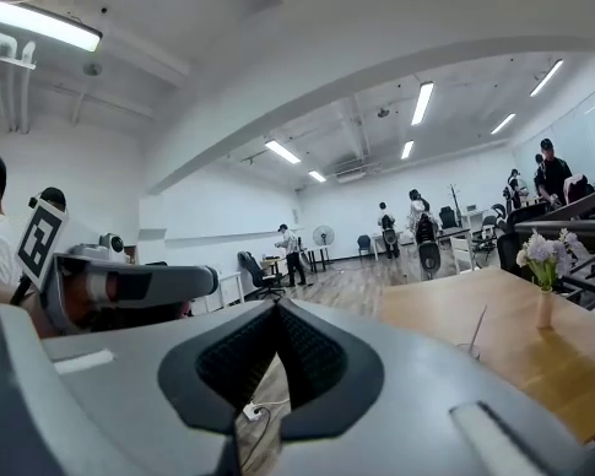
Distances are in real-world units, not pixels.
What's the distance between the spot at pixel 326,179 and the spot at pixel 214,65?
about 5.33 m

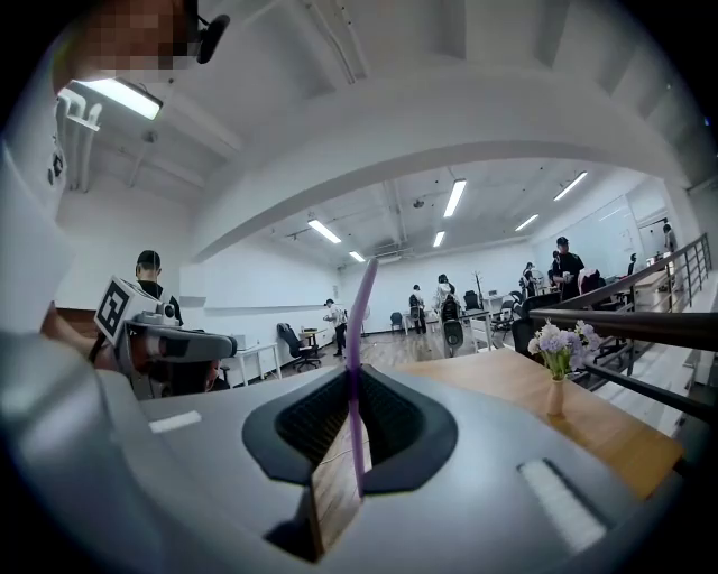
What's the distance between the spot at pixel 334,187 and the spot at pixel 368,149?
about 0.39 m

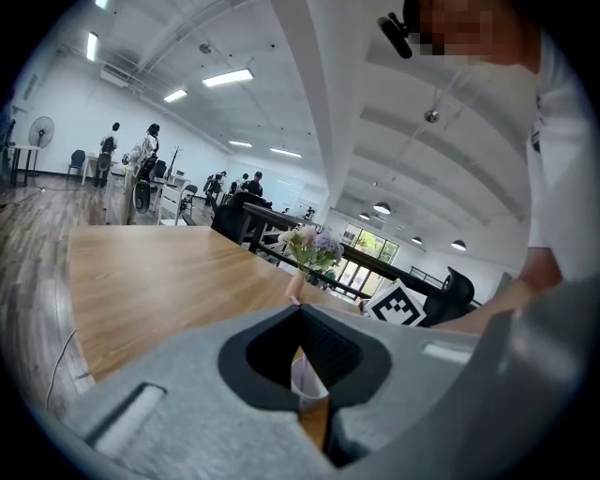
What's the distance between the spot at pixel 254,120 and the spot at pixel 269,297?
about 5.66 m

